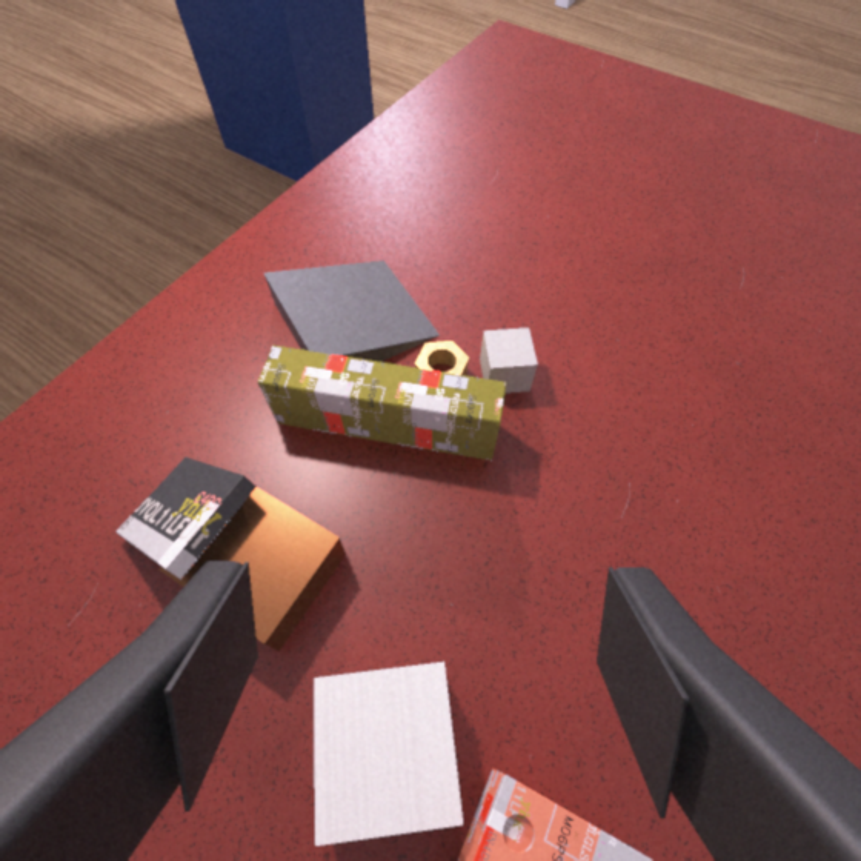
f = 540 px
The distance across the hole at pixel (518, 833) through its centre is 0.013 metres.
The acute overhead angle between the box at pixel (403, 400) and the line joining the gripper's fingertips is 10 deg.
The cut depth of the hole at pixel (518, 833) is 0.003 metres.
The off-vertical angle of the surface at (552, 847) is 90 deg.
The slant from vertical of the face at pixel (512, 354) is 90 deg.
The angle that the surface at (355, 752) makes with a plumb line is 90 deg.
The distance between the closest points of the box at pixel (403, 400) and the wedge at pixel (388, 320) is 0.005 metres.
